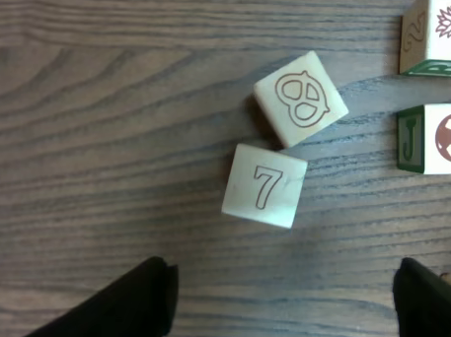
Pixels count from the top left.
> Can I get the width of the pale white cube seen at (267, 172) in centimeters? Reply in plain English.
2.9 cm or so.
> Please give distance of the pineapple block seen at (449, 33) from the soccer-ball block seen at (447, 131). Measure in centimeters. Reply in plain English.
Roughly 4.0 cm in a straight line.
